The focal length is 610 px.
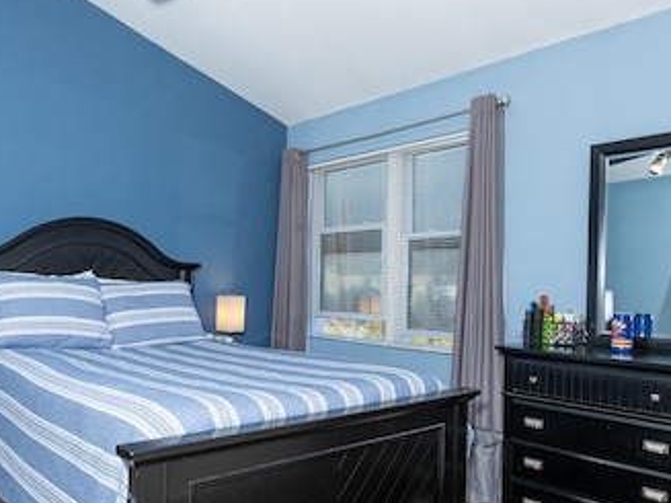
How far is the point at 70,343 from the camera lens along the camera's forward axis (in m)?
3.03

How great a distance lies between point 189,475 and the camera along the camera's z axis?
158cm

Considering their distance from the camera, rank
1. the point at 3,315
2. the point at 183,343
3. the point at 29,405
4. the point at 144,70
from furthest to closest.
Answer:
the point at 144,70 > the point at 183,343 > the point at 3,315 > the point at 29,405

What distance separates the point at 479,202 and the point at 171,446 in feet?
8.43

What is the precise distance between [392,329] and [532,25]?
1.99 metres

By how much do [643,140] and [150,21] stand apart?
2.94 m

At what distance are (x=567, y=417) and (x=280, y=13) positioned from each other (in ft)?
8.79

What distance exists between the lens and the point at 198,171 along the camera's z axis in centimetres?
441

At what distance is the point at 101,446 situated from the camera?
5.16 ft

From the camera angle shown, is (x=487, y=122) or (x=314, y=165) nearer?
(x=487, y=122)

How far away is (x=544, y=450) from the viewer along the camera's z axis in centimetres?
290

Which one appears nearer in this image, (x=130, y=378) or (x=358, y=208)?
(x=130, y=378)

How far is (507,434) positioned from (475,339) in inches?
24.3

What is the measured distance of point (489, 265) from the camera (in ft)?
11.7

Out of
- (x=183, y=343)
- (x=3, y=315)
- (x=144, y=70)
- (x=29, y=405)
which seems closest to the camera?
(x=29, y=405)

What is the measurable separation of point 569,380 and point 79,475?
2.13 meters

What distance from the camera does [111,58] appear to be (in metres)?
3.96

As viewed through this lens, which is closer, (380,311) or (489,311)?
(489,311)

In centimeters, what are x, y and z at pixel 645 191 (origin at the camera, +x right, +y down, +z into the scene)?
(144, -27, 317)

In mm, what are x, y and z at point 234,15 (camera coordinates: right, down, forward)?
(-639, -1442, 3805)

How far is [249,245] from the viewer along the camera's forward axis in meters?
4.74

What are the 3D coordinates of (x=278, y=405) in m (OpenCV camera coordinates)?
(-0.19, 0.49, 1.91)

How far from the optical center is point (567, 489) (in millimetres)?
2815
